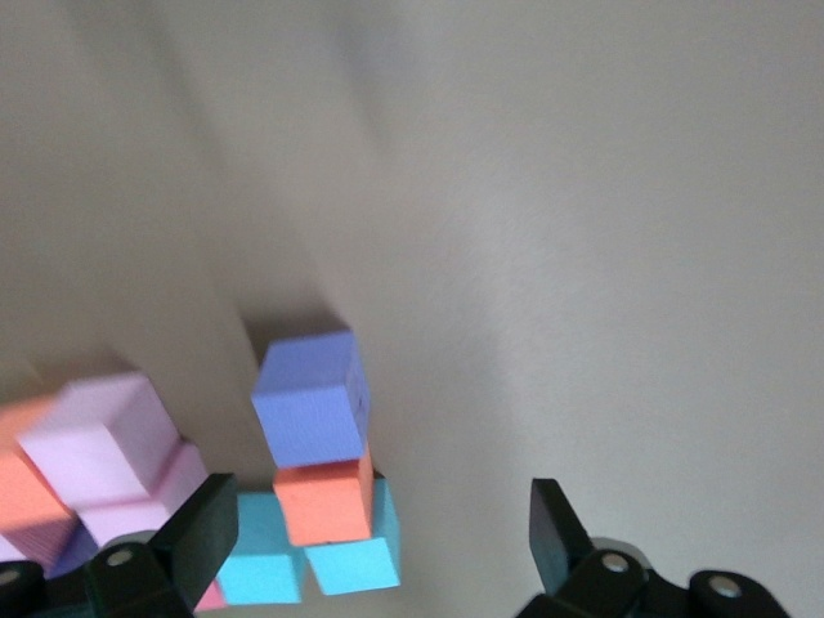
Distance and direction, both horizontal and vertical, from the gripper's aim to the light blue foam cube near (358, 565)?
Shift it 3.5 cm left and 15.3 cm down.

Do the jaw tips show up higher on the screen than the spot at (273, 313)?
No.

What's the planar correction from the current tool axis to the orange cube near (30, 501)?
Go 25.3 cm left and 8.0 cm down.

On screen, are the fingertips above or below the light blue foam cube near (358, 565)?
The fingertips appear above the light blue foam cube near (358, 565) in the 2D image.

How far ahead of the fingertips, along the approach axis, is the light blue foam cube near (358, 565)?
Around 21.1 cm forward.

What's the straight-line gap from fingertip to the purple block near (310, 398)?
14.8 cm from the fingertips.

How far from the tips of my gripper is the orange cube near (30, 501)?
Roughly 31.3 cm.

